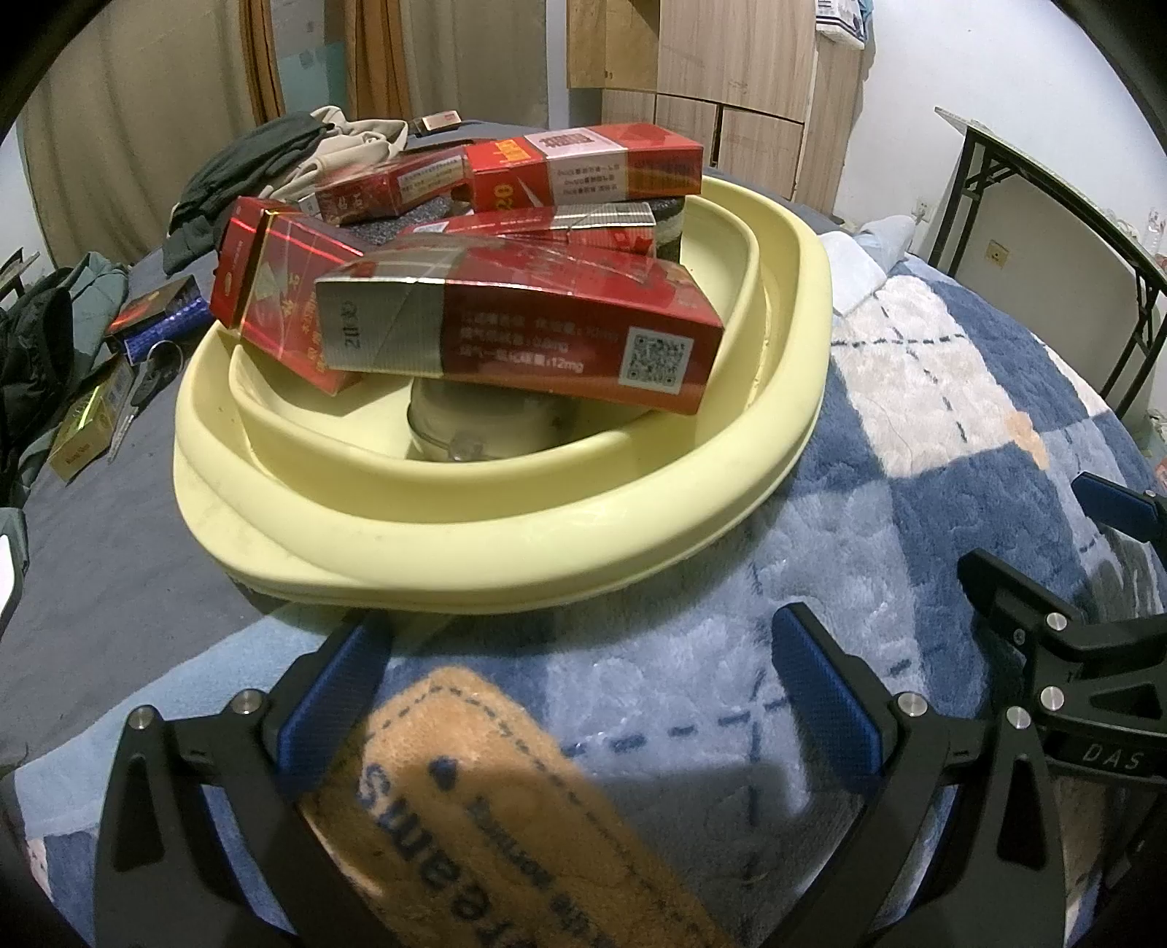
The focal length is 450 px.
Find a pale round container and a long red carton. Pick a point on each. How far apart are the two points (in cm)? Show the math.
Pale round container: pixel (481, 430), depth ≈ 10.0 cm
Long red carton: pixel (525, 343), depth ≈ 8.2 cm
Gap in the image plane ≈ 1.9 cm
Depth gap = 10.0 − 8.2 = 1.8 cm
Straight-line distance = √(gap in the image plane² + depth gap²) = √(1.9² + 1.8²) = 2.6 cm
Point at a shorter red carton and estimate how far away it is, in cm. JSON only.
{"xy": [277, 292], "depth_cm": 12.9}
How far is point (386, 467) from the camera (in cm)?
9.4
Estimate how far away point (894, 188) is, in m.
1.136
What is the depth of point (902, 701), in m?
0.059
